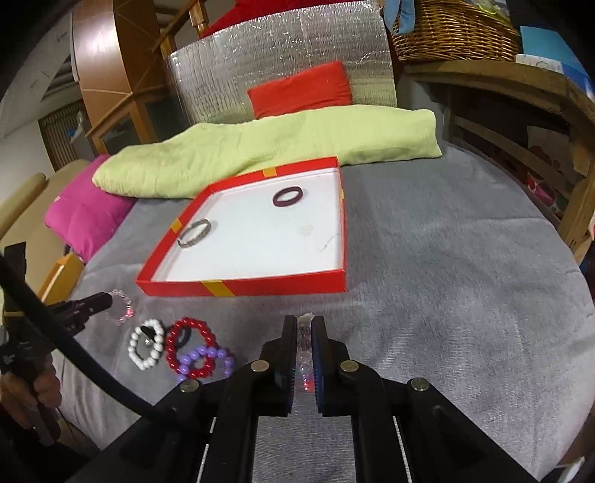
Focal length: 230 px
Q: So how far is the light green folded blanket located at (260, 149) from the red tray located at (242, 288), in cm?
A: The distance from the light green folded blanket located at (260, 149) to the red tray located at (242, 288) is 33.8 cm.
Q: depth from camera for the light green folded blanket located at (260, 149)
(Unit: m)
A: The distance from the camera to the light green folded blanket located at (260, 149) is 0.429 m.
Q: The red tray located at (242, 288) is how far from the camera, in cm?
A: From the lens, the red tray located at (242, 288) is about 21.5 cm away.
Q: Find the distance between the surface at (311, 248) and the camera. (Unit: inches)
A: The surface at (311, 248) sits 10.1 in from the camera.
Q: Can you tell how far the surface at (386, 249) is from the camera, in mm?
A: The camera is separated from the surface at (386, 249) by 236 mm.
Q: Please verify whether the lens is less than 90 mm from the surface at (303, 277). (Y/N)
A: N
